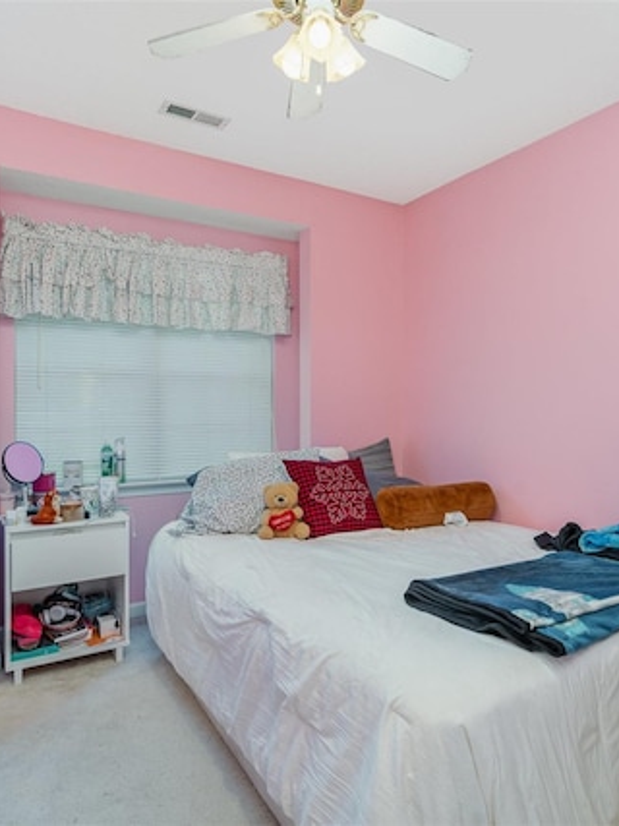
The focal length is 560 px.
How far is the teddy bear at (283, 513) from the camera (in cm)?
258.6
